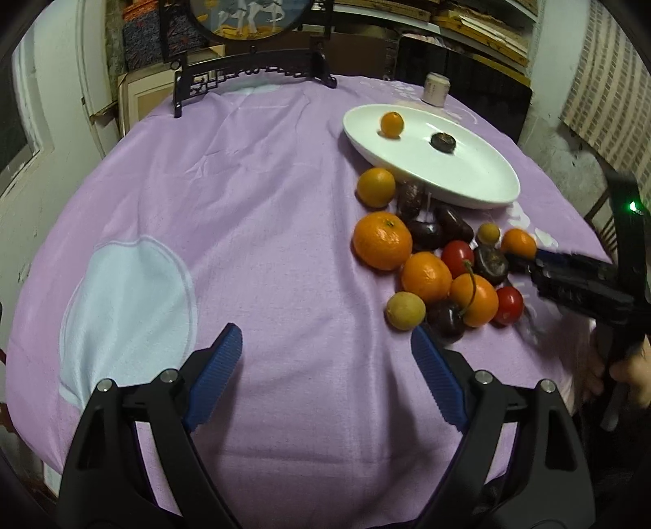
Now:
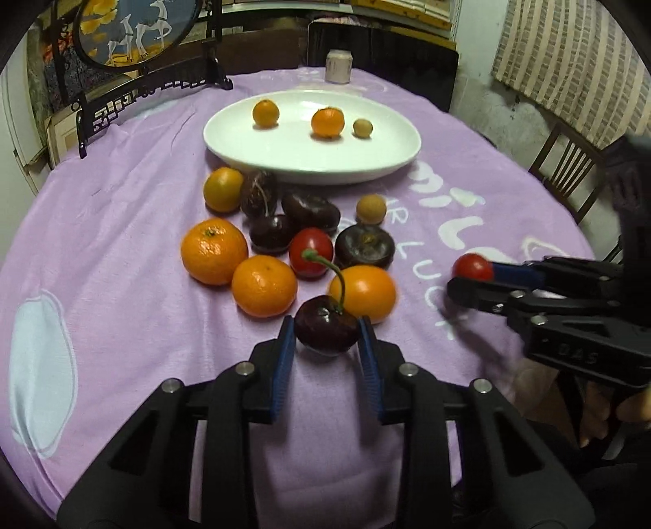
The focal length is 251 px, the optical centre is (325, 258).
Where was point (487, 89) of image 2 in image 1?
[554, 131]
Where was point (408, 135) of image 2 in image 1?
[509, 177]
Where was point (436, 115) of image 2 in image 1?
[521, 158]
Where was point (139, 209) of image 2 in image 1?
[277, 182]
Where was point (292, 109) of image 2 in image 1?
[413, 126]
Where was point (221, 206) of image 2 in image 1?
[376, 202]
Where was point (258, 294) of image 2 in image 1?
[430, 283]
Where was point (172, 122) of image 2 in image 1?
[284, 106]
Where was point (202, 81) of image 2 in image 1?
[305, 74]
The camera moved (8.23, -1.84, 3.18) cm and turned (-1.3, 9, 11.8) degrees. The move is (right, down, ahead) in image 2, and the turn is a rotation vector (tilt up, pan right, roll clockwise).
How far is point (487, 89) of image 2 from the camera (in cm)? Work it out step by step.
Same point in image 1: (554, 131)
Lens distortion: too large to triangulate
Estimated depth ~ 105.2 cm
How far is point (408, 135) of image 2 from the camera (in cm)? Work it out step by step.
Same point in image 1: (509, 177)
Lens distortion: too large to triangulate
Estimated depth ~ 27.3 cm
